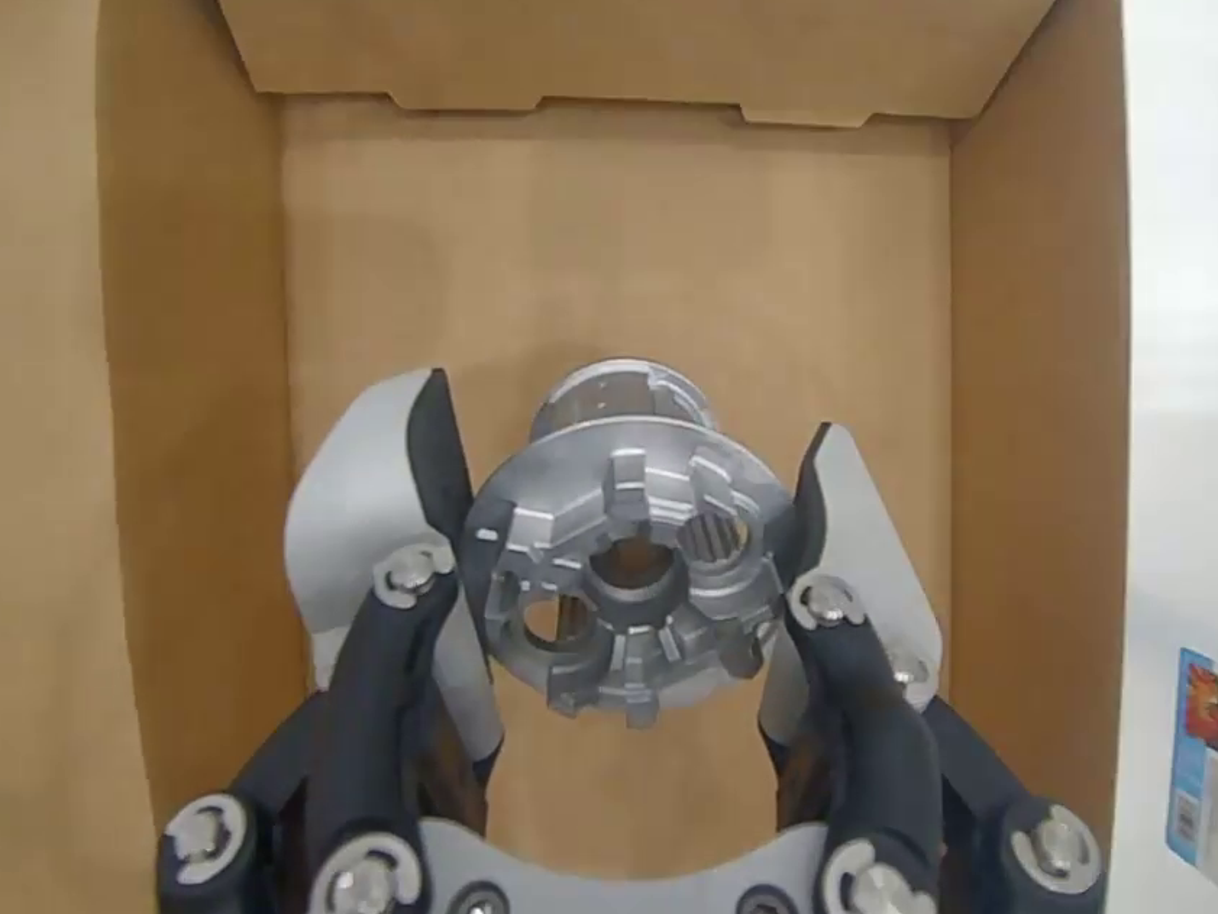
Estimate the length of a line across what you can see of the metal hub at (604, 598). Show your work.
Real size ≈ 5.5 cm
Edge pixels: (533, 690), (729, 439)
Size in the image = √((729 - 533)² + (690 - 439)²) = 318 px
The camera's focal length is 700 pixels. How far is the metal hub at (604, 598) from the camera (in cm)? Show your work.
Depth = focal length · real size / size in the image = 700 · 5.5 / 318 = 12.1 cm
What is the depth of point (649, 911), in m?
0.061
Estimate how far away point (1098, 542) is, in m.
0.171
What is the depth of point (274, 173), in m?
0.183
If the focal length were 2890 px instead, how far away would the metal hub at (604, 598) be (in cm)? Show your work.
Depth = focal length · real size / size in the image = 2890 · 5.5 / 318 = 50.0 cm
